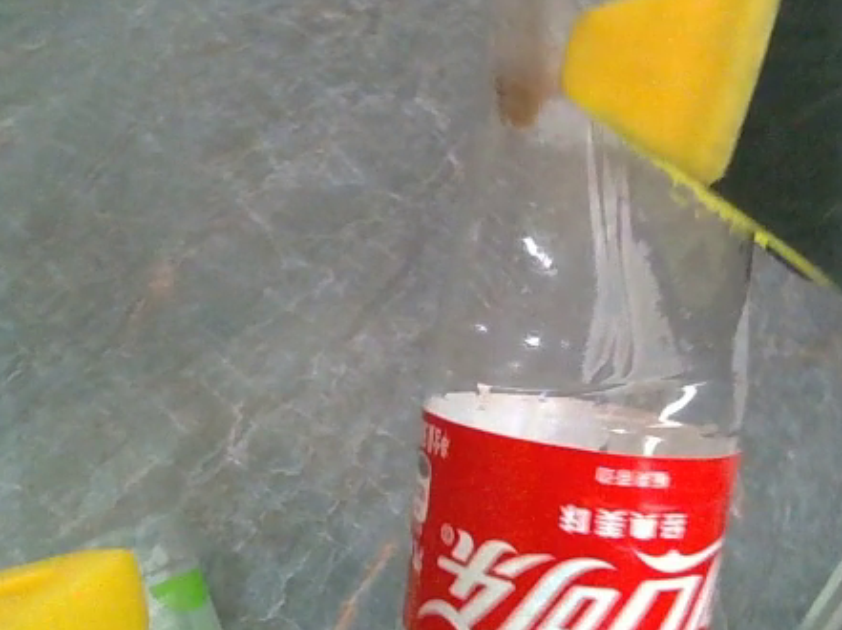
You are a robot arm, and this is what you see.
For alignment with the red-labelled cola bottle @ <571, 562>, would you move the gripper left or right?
right
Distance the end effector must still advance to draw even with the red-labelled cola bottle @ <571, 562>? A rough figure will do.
3 centimetres
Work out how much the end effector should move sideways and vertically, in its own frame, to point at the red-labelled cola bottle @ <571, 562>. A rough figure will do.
1 centimetre right and 3 centimetres down
